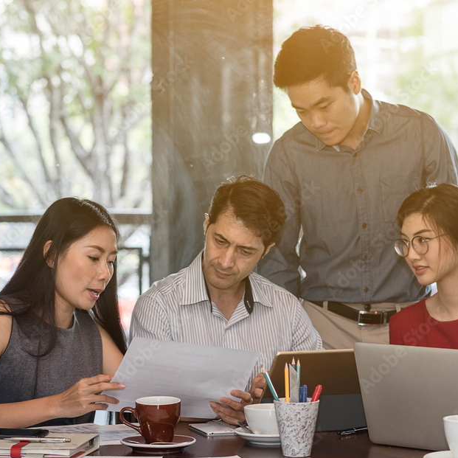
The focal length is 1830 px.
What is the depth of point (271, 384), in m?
3.612
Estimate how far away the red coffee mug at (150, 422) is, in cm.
361.2
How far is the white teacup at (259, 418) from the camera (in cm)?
366.3
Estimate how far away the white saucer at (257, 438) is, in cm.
364.4
